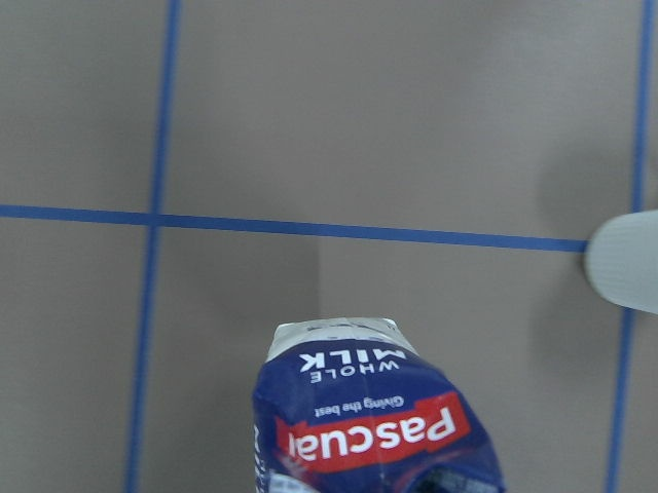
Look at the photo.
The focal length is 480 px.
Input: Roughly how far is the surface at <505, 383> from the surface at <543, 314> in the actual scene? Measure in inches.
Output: around 2.6 inches
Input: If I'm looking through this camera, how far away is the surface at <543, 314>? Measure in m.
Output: around 0.400 metres
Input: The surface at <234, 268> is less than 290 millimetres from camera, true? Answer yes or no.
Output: no
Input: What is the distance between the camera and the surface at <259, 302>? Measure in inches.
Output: around 15.6 inches
